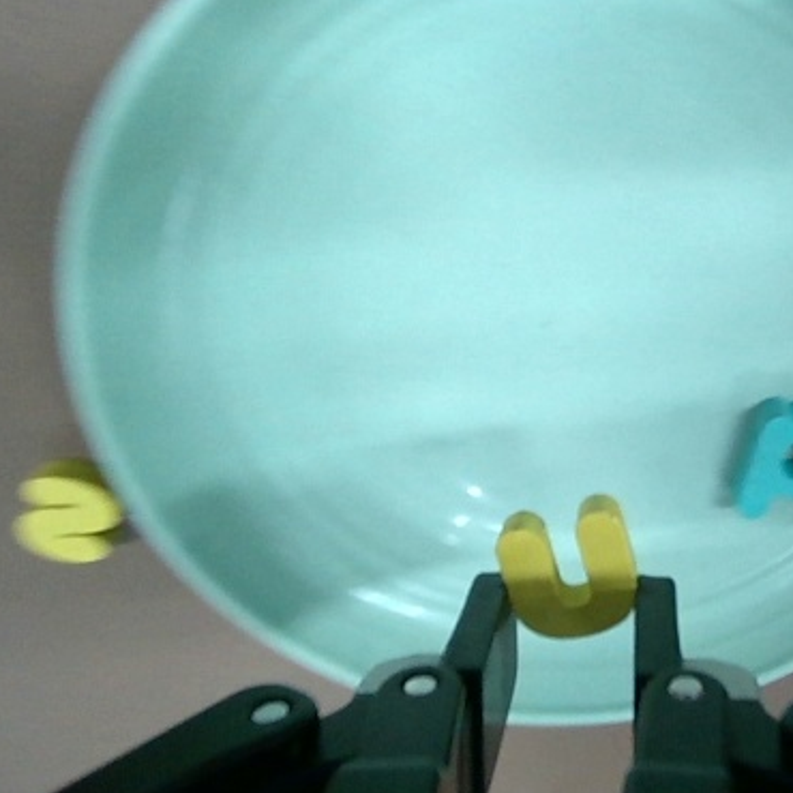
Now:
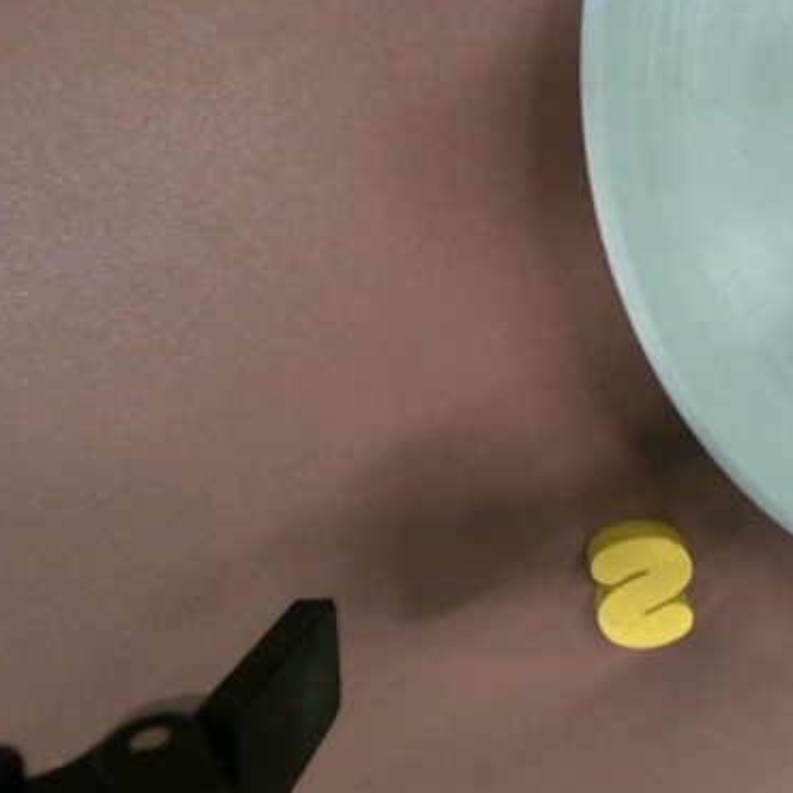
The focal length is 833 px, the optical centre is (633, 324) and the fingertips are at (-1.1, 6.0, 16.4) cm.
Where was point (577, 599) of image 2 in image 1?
[4, 507]
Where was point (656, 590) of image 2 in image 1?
[77, 523]
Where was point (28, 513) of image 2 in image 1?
out of view
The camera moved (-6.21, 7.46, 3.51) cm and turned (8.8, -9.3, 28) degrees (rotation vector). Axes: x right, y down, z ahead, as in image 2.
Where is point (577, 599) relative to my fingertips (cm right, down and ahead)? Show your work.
In image 1: (4, 507)
Lens distortion: small
Corrected for the turn = (4, 507) rotated by (-8.8, 9.3, -28) degrees = (335, 861)
Shift in y = 861 - 599 = 262 px
Pixels from centre = 861 - 324 = 537 px
Depth = (focal length * move down - pixels from centre * move ahead) / shift = (833 * 7.46 - 537 * 3.51) / 262 = (6214.18 - 1884.87) / 262 = 4329.31 / 262 = 16.5 cm
Right of the camera = (x - centre x) * depth / focal length = (577 - 633) * 16.5 / 833 = -1.1 cm
Down from the camera = (y - centre y) * depth / focal length = (599 - 324) * 16.5 / 833 = 5.4 cm
Offset = (right, down, depth) - fingertips = (-1.1, 5.4, 16.5) - (-1.1, 6.0, 16.4) = (0.0, -0.6, 0.1) cm
Between the fingers? yes
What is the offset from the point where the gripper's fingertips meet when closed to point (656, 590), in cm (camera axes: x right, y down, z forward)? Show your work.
In image 1: (77, 523)
Lens distortion: small
Corrected for the turn = (77, 523) rotated by (-8.8, 9.3, -28) degrees = (401, 847)
Shift in y = 847 - 590 = 257 px
Pixels from centre = 847 - 324 = 523 px
Depth = (focal length * move down - pixels from centre * move ahead) / shift = (833 * 7.46 - 523 * 3.51) / 257 = (6214.18 - 1835.73) / 257 = 4378.45 / 257 = 17.0 cm
Right of the camera = (x - centre x) * depth / focal length = (656 - 633) * 17.0 / 833 = 0.5 cm
Down from the camera = (y - centre y) * depth / focal length = (590 - 324) * 17.0 / 833 = 5.4 cm
Offset = (right, down, depth) - fingertips = (0.5, 5.4, 17.0) - (-1.1, 6.0, 16.4) = (1.6, -0.6, 0.6) cm
Between the fingers? maybe
